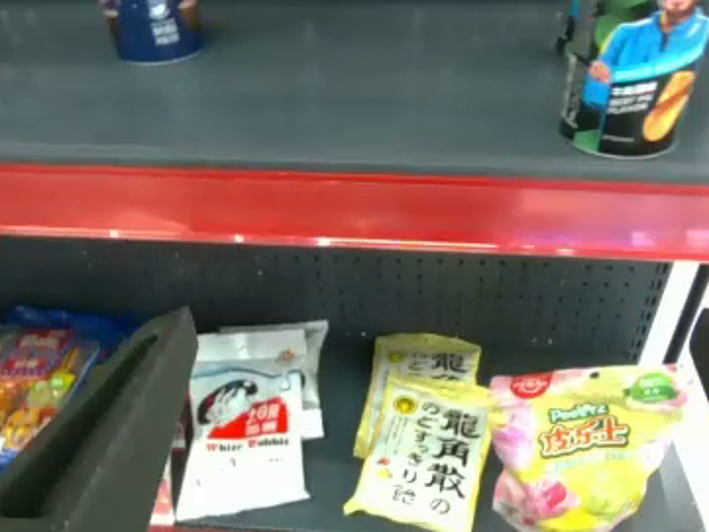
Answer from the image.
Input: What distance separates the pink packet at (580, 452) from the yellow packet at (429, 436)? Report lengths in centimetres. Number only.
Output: 18.0
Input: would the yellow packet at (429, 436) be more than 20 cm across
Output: no
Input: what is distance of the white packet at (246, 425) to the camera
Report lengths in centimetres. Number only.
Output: 70.3
